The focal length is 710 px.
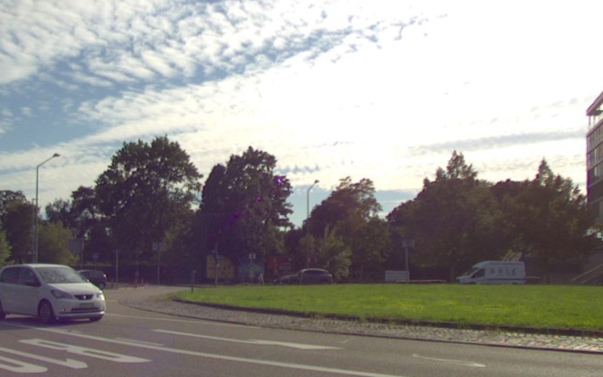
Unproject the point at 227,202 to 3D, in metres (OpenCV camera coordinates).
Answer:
(-8.32, 1.50, 78.96)

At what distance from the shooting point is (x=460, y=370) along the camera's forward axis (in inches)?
389

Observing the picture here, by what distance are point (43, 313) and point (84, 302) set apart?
3.67ft

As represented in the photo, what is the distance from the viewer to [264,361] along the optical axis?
34.6 ft

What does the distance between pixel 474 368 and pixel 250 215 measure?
6911cm

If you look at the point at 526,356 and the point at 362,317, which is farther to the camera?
the point at 362,317

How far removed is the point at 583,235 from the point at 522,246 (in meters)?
5.34

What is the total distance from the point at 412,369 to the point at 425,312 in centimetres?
903

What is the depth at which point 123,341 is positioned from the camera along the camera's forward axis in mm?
13063

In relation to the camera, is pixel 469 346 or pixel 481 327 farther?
pixel 481 327

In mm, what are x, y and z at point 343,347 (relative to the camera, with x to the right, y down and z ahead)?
(704, 2708, 12511)

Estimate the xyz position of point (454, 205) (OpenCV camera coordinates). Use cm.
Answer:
(1457, 174, 7276)

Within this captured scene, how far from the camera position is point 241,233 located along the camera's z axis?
78.8m

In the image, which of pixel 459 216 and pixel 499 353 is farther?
pixel 459 216

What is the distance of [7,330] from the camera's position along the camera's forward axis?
1529 cm

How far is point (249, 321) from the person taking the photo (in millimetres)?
17219

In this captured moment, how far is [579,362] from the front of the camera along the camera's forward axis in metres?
11.1

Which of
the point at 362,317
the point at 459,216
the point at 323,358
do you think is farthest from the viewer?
the point at 459,216

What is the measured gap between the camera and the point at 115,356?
1080cm

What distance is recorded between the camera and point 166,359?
10.5 meters

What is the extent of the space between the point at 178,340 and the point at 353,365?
14.8 feet

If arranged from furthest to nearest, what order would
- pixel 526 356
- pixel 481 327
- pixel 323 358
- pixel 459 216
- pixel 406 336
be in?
pixel 459 216 > pixel 481 327 > pixel 406 336 > pixel 526 356 > pixel 323 358

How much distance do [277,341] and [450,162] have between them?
208 ft
